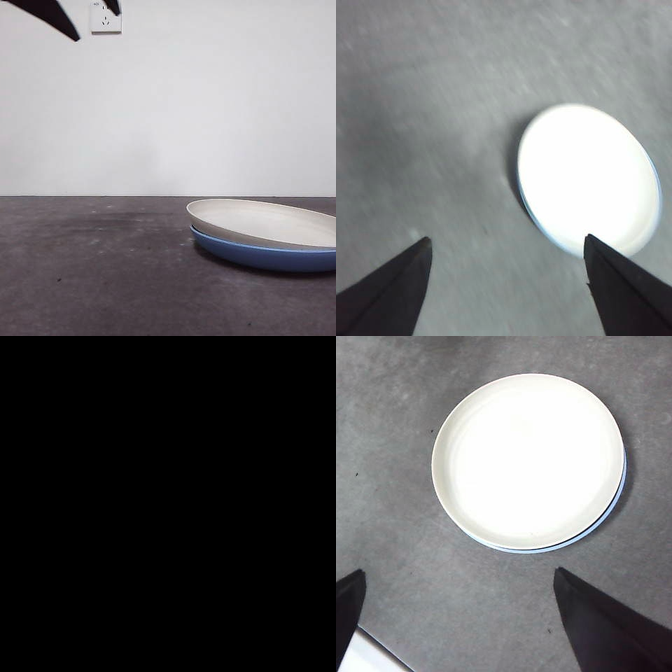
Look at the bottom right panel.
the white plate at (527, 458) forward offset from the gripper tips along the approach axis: 25.9 cm
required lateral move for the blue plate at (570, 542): Right
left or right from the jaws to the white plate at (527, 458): Right
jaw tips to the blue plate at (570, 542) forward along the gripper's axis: 17.4 cm
